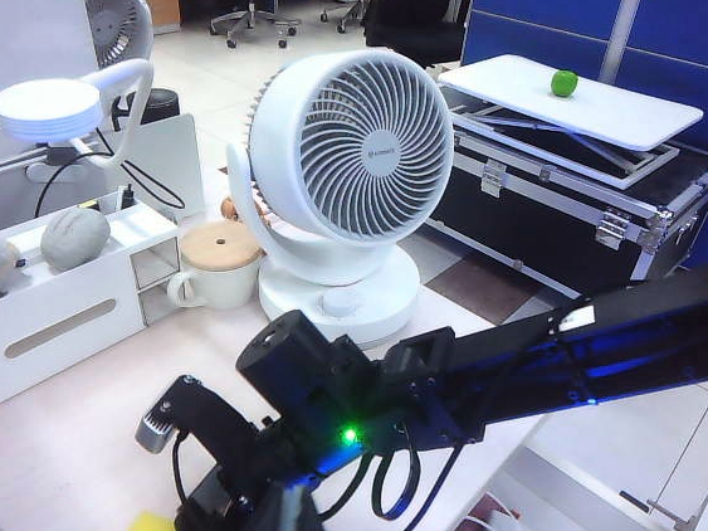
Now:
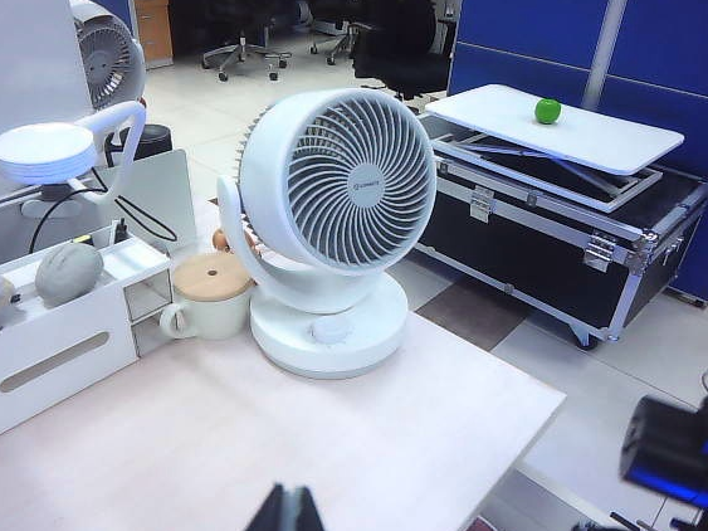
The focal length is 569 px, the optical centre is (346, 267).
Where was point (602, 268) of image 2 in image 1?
[615, 246]
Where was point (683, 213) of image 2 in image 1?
[699, 191]
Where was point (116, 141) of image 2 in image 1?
[122, 105]
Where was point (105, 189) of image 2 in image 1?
[111, 153]
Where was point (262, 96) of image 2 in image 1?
[271, 65]
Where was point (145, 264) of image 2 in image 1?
[152, 232]
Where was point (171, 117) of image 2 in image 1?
[179, 84]
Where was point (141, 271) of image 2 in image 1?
[148, 238]
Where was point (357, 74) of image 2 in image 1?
[368, 43]
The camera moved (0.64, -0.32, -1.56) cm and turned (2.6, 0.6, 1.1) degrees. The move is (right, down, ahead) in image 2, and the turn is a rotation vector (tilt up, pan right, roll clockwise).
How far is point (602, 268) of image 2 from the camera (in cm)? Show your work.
Same point in image 1: (615, 246)
Lens distortion: small
Without the rotation = (615, 246) rotated by (-2.6, -0.6, -1.1) degrees = (607, 267)
Shift in x = 607 - 602 = 5 px, too small to triangulate
Depth ~ 168.7 cm
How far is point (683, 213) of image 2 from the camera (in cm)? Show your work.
Same point in image 1: (699, 191)
Lens distortion: small
Without the rotation = (699, 191) rotated by (-2.6, -0.6, -1.1) degrees = (688, 211)
Shift in x = 688 - 683 = 5 px, too small to triangulate
Depth ~ 169.0 cm
